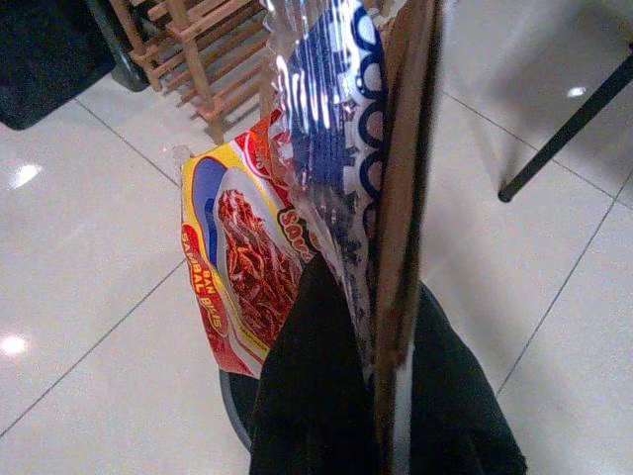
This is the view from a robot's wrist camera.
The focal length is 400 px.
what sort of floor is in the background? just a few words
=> shiny pale tiles
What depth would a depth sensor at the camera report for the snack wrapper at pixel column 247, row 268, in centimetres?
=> Approximately 13.9 cm
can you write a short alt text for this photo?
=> a colourful food packet and a clear wrapper with a blue and white design seen close up above a tiled floor.
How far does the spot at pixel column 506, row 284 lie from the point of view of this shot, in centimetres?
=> Approximately 72.0 cm
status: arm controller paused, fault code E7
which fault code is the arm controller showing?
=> the arm controller is showing fault code E7.
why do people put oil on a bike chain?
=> oil cuts down friction and helps stop the chain from rusting.
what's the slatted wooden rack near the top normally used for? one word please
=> storage
